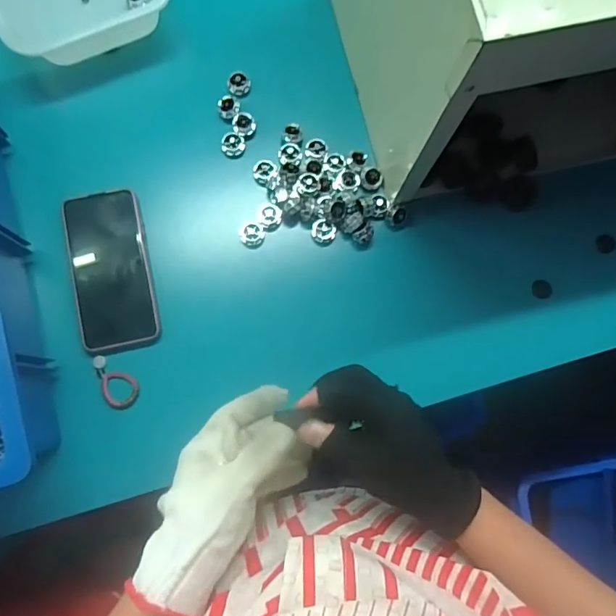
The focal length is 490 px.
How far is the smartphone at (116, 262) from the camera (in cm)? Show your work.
Opposite edges: (98, 193), (124, 349)
Actual size across the line of sight ≈ 16.6 cm
Size in the image = √((124 - 98)² + (349 - 193)²) = 158 px
Distance = focal length × actual size / size in the image = 490 × 16.6 / 158 = 51.5 cm
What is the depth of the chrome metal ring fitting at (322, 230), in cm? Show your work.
Opposite edges: (323, 218), (323, 245)
Actual size across the line of sight ≈ 3.0 cm
Size in the image = 245 - 218 = 27 px
Distance = focal length × actual size / size in the image = 490 × 3.0 / 27 = 54.4 cm
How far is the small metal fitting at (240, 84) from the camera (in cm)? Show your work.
Opposite edges: (239, 71), (239, 97)
Actual size across the line of sight ≈ 3.0 cm
Size in the image = 97 - 71 = 26 px
Distance = focal length × actual size / size in the image = 490 × 3.0 / 26 = 56.5 cm
